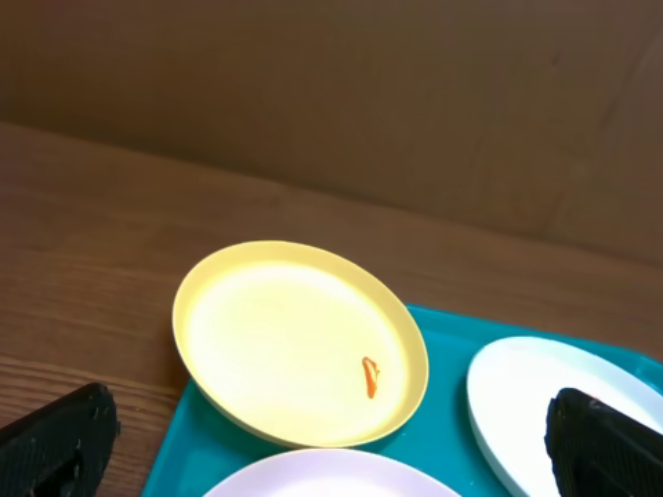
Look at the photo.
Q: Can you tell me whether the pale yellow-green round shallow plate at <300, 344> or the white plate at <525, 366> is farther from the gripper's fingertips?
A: the white plate
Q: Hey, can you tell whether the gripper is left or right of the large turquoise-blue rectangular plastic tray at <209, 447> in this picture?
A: right
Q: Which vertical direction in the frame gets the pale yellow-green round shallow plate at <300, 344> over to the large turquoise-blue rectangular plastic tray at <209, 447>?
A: down
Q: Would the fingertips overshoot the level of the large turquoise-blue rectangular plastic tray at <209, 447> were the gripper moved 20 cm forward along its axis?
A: yes
